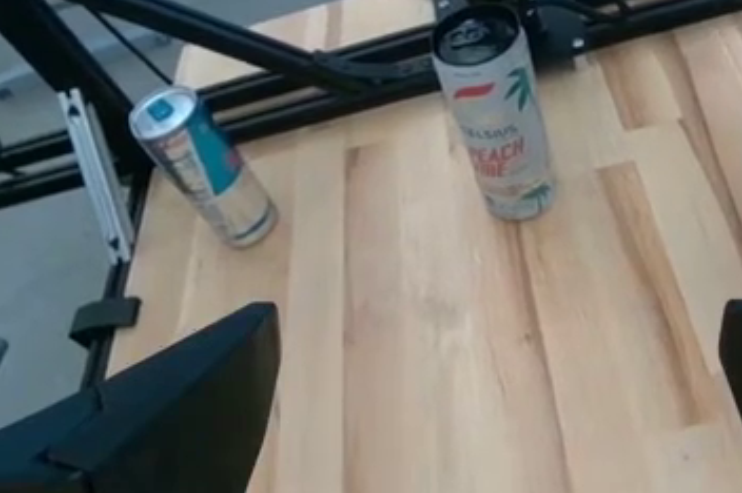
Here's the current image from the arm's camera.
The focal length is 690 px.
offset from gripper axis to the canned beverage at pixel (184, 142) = 19 centimeters to the left and 7 centimeters down
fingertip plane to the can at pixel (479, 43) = 31 centimeters
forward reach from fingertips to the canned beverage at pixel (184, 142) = 36 centimeters
